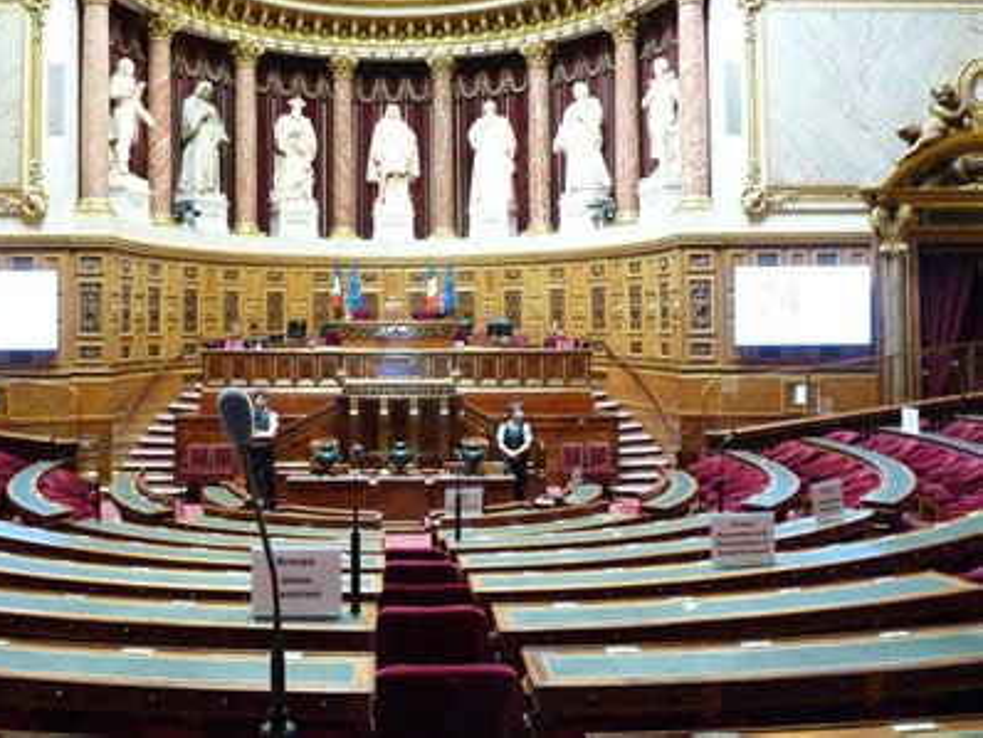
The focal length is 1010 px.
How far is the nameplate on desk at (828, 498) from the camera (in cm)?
765.6
